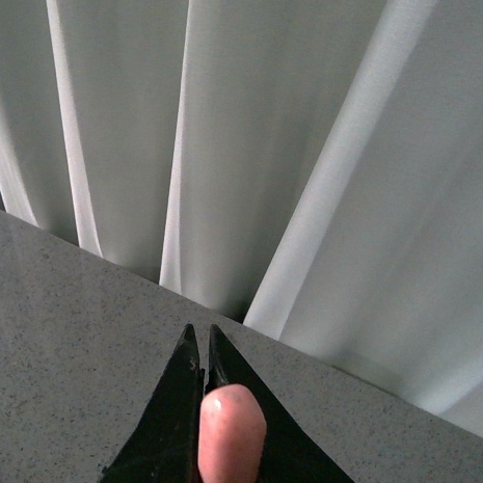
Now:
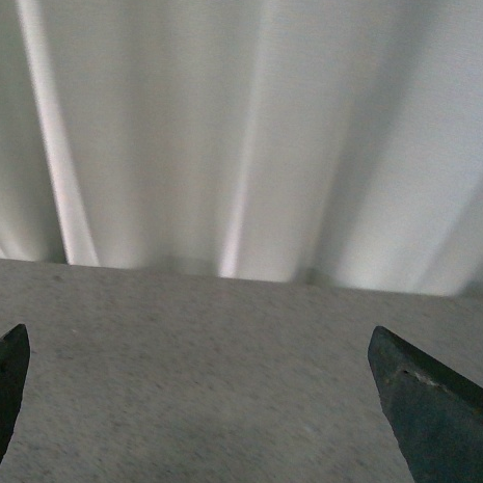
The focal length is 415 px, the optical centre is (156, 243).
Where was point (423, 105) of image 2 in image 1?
out of view
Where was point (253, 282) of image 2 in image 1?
[466, 432]
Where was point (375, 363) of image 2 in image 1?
on the gripper
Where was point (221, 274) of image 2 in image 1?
[422, 404]
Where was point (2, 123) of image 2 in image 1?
[249, 174]
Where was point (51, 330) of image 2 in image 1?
hidden
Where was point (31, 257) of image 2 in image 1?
[208, 303]
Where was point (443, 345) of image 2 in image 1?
out of view
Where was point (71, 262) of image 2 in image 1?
[248, 324]
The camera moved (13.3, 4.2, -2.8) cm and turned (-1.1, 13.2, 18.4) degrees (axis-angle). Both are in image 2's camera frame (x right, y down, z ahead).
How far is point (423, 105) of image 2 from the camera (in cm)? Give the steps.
In image 1: out of view, so can't triangulate
Depth by eye ~ 34.0 cm
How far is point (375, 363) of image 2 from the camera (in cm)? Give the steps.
In image 1: it moves with the camera, so can't triangulate
Depth by eye ~ 9.7 cm
